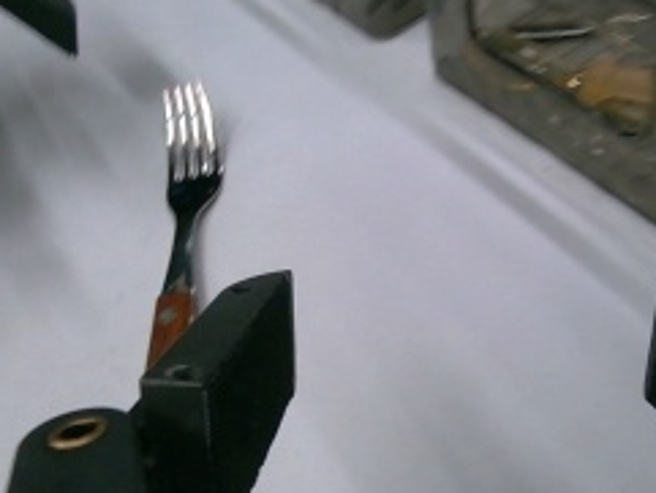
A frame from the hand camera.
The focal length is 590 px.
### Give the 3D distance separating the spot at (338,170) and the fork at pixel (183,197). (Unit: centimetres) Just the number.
6.6

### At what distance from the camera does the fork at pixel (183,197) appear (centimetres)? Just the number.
25.8

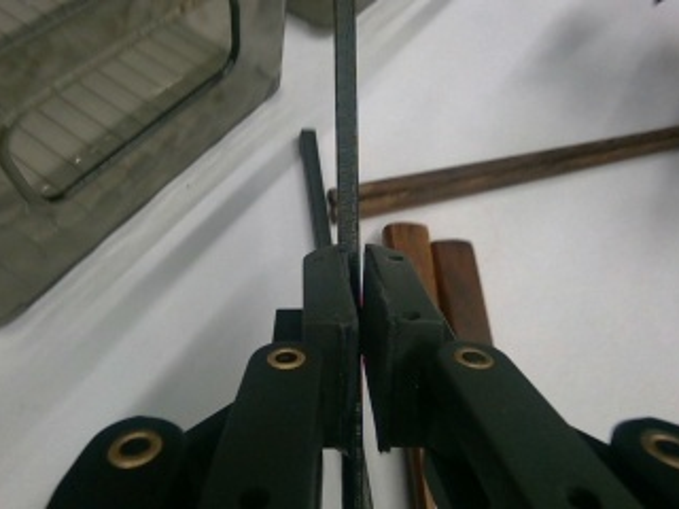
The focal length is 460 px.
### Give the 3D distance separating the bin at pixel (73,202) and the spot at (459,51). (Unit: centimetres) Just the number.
19.5

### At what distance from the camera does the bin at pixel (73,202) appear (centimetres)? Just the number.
12.9

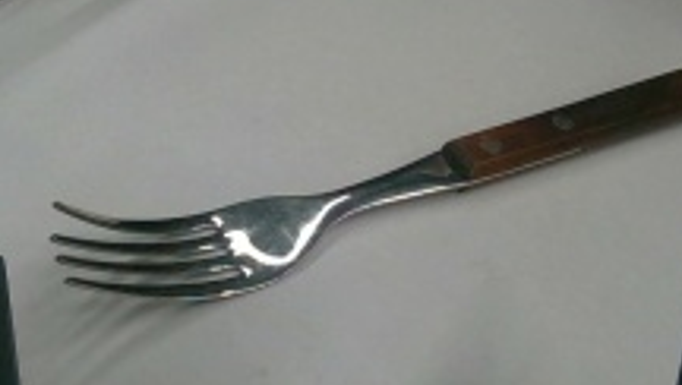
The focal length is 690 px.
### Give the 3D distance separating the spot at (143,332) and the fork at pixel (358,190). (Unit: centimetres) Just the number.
6.6

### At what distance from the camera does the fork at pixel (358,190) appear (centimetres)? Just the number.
17.7

